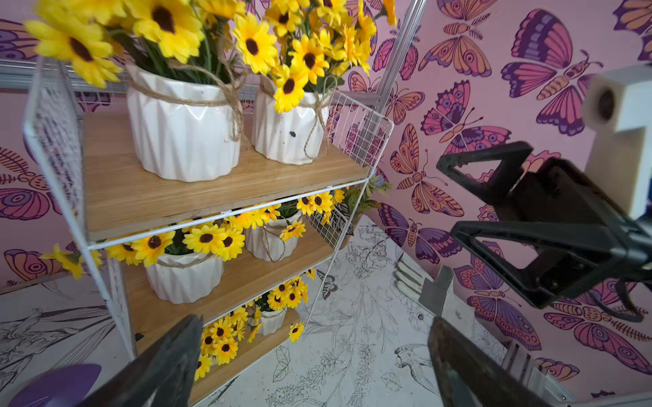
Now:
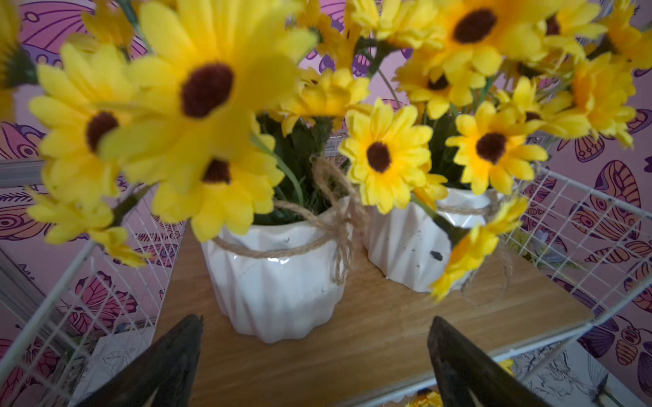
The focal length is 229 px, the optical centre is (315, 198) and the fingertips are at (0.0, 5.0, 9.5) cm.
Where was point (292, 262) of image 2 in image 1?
[206, 111]
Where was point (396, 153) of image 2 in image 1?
[261, 47]
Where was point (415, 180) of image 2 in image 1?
[270, 62]
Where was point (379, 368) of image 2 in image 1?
[261, 189]
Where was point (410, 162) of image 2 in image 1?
[268, 53]
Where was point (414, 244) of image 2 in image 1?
[280, 127]
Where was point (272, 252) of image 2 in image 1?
[192, 101]
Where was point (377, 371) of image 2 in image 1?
[260, 190]
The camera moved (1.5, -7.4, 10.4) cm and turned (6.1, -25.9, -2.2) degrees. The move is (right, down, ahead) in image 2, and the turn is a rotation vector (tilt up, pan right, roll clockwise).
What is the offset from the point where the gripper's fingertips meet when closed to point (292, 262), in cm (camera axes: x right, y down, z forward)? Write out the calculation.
Match in image 1: (206, 111)
Lens distortion: small, but non-square pixels can throw off triangulation
Depth by eye: about 10.5 cm
Right of the camera: about -1.0 cm
Down from the camera: about 2.7 cm
Offset = (right, down, depth) - fingertips = (-1.0, 2.7, 10.5) - (0.0, 5.0, 9.5) = (-1.0, -2.3, 1.0) cm
If I closed now, would that point be between the fingertips? no
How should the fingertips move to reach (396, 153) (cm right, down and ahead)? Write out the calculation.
Match in image 1: (261, 47)
Lens distortion: small, but non-square pixels can throw off triangulation
Depth by eye: about 9.9 cm
Right of the camera = (x - centre x) * depth / focal length = (396 - 315) * 9.9 / 229 = 3.5 cm
Down from the camera = (y - centre y) * depth / focal length = (153 - 198) * 9.9 / 229 = -1.9 cm
Offset = (right, down, depth) - fingertips = (3.5, -1.9, 9.9) - (0.0, 5.0, 9.5) = (3.5, -6.9, 0.4) cm
If I closed now, would that point be between the fingertips? no
